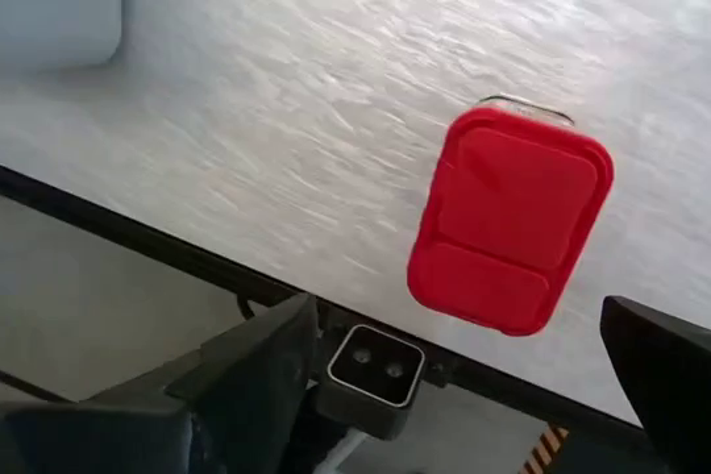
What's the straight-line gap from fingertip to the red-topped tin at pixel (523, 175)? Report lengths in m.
0.041 metres.
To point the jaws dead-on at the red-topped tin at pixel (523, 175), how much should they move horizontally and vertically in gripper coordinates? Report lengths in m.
Right: 0.019 metres, then up: 0.031 metres.
